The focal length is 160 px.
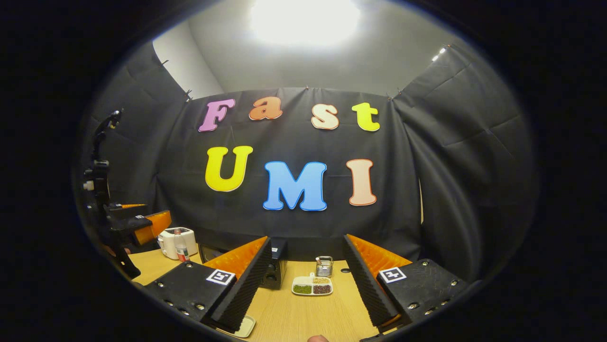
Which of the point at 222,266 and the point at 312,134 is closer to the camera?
the point at 222,266

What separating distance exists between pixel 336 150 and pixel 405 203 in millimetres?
562

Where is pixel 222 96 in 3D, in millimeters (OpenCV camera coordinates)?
(-719, -768, 1011)

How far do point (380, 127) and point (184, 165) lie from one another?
1428 millimetres

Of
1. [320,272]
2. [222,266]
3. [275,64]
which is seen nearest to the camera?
[222,266]

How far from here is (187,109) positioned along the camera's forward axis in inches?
39.03

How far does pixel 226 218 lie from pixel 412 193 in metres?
1.144

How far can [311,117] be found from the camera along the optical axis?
0.917m

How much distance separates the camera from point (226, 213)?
2.532 ft

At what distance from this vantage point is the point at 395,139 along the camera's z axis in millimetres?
881

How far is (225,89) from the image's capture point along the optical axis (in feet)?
6.772

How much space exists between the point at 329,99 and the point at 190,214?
1328mm

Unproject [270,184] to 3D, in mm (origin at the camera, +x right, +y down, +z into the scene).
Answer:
(-188, 62, 804)

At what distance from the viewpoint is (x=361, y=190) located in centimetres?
79.5

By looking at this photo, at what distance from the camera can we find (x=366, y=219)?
2.478 ft

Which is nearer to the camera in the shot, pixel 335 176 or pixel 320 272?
pixel 320 272

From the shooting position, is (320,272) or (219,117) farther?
(219,117)

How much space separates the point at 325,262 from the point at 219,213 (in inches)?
25.72

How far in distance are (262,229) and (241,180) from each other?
0.331m

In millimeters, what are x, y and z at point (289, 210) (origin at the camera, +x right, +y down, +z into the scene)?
(-81, 216, 774)

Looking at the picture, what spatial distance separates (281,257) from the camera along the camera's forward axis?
0.466 metres

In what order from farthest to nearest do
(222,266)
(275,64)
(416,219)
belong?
(275,64) → (416,219) → (222,266)

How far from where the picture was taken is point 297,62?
5.490ft
